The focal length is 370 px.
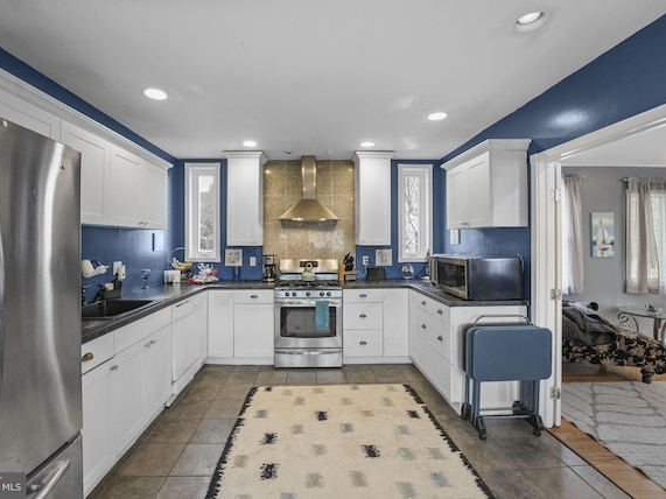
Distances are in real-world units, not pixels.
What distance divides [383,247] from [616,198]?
11.0 ft

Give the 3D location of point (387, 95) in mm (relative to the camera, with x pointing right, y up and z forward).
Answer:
(404, 1152, 2811)

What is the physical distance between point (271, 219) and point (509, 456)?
3.54 m

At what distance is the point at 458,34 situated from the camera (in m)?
2.03

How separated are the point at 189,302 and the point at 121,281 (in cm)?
63

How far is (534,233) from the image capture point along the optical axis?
2.95m

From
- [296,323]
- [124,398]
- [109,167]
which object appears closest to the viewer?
[124,398]

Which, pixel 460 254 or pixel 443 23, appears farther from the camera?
pixel 460 254

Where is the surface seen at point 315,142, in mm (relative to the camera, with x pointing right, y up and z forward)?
(-197, 1166, 4089)

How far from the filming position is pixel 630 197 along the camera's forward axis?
528cm

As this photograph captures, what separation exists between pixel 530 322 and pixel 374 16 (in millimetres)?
2475

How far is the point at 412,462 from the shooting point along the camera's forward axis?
2374mm

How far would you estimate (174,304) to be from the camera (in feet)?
10.4

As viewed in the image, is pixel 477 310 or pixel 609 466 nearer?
pixel 609 466

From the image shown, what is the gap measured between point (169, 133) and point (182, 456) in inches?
114

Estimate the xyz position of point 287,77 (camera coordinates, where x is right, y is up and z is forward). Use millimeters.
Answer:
(-307, 1149, 2492)

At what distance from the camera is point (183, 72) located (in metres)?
2.39

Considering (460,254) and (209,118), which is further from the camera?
(460,254)

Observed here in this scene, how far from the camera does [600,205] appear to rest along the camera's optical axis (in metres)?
5.36

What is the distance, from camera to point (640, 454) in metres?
2.55

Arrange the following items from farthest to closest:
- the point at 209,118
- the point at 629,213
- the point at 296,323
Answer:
1. the point at 629,213
2. the point at 296,323
3. the point at 209,118

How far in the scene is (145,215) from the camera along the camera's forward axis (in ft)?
10.9

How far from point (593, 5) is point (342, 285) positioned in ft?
10.3
